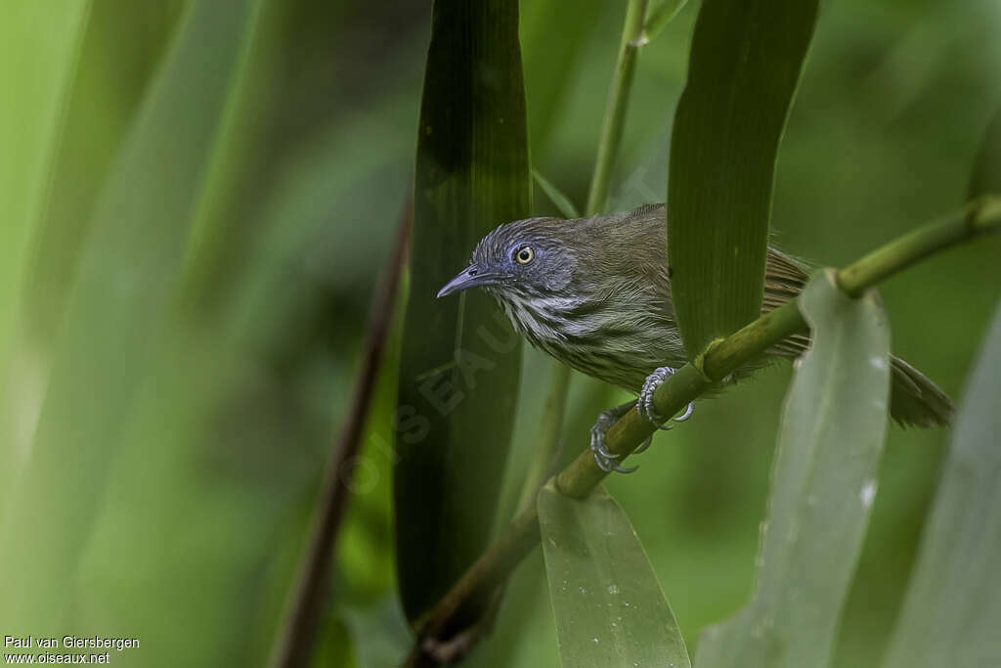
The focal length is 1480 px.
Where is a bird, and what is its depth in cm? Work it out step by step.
Location: (633, 308)
Edge pixels: (469, 260), (950, 405)
Size in pixels = √((950 − 469)² + (405 − 260)²) = 502 px
True size ≈ 16.0 cm
Depth = focal length × true size / size in pixels = 1480 × 16.0 / 502 = 47.2 cm
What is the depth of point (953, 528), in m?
0.33
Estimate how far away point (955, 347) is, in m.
0.50
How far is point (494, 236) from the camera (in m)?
0.44
